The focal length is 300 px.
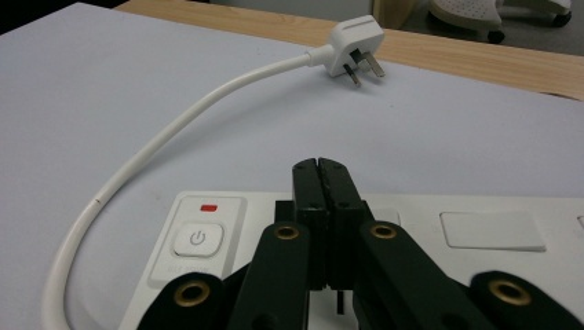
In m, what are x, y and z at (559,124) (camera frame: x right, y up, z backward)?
(0.147, 0.022, -0.163)

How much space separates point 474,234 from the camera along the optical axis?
0.330 feet

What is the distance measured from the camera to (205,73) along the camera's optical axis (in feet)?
0.80

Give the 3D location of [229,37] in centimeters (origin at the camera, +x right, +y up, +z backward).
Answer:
(-5.9, 12.1, -28.4)

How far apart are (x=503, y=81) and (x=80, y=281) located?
0.30 metres

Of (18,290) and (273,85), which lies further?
(273,85)

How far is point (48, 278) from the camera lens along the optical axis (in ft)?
0.42

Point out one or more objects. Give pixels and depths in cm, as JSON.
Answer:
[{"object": "strip", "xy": [482, 230], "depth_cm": 10.1}, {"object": "plug", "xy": [351, 44], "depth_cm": 18.6}]

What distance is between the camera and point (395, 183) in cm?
14.8

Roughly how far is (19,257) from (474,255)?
197mm

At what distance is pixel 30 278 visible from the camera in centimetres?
13.6

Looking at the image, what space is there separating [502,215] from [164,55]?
0.922 ft

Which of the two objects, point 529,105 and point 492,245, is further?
point 529,105

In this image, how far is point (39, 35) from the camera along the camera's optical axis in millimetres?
349

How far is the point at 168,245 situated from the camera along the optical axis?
0.364ft

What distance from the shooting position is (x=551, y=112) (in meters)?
0.17

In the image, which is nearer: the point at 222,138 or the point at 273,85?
the point at 222,138

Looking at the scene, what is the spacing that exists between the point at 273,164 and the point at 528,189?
0.12 m
